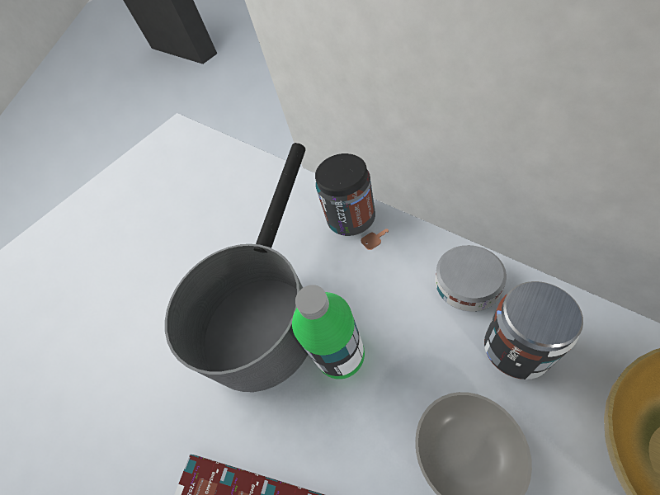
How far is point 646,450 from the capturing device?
0.35 metres

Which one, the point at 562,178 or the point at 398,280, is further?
the point at 562,178

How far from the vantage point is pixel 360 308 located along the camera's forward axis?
497 millimetres

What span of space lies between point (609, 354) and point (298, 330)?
0.35 m

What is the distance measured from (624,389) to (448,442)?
18.2cm

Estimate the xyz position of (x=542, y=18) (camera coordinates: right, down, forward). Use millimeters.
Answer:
(321, -346, 540)

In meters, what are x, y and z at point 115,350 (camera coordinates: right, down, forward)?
(-0.322, 0.154, 0.535)

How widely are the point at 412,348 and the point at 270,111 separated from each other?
1696 millimetres

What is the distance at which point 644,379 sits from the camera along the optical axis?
0.36m

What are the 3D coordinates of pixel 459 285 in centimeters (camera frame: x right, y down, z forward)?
(16.4, 4.7, 45.0)

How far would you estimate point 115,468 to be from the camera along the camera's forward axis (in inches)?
17.35

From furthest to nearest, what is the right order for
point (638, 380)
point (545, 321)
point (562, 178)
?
point (562, 178)
point (638, 380)
point (545, 321)

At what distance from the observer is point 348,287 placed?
1.701 feet

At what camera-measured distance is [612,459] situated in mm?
307

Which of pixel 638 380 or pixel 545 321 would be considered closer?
pixel 545 321

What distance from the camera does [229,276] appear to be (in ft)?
1.71

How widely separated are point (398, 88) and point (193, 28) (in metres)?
1.94

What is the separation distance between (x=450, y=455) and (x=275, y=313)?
0.905ft

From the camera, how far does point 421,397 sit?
419 mm

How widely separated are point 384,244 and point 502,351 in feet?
0.75

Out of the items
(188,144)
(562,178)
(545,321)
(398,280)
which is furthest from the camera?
(188,144)

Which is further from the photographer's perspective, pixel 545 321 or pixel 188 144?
pixel 188 144

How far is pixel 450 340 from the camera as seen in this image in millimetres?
449
